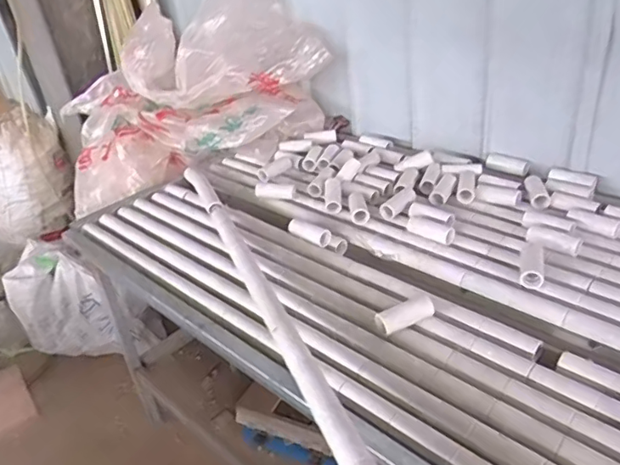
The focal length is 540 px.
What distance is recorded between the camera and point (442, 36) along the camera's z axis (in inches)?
55.33

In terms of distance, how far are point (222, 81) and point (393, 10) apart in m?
0.54

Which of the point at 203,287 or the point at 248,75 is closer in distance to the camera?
the point at 203,287

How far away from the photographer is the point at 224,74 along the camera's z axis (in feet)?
5.39

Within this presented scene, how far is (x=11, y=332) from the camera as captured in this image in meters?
2.24

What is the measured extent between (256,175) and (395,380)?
2.865ft

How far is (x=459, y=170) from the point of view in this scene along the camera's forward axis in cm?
141.1

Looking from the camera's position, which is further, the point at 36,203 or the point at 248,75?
the point at 36,203

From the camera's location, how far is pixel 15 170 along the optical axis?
241.7 centimetres

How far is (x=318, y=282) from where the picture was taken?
44.54 inches

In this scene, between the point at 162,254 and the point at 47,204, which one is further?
the point at 47,204

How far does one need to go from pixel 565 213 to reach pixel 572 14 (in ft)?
1.40

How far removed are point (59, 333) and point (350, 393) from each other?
1.53 meters

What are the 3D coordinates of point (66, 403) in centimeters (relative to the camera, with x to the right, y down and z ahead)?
(-87.1, 61.3, 194.1)

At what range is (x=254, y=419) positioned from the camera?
1.61 meters

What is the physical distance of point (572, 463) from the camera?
731 millimetres

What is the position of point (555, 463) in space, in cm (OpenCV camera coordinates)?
(33.2, 31.4, 73.4)

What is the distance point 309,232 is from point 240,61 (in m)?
0.71

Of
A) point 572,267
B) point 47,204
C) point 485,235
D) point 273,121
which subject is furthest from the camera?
point 47,204

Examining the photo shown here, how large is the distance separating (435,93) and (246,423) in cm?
110.8

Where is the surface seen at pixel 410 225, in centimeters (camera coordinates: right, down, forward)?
(23.5, -1.7, 126.6)

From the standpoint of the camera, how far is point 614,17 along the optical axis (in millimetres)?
1108

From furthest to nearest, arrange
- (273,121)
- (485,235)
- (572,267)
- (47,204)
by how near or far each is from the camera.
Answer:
(47,204)
(273,121)
(485,235)
(572,267)
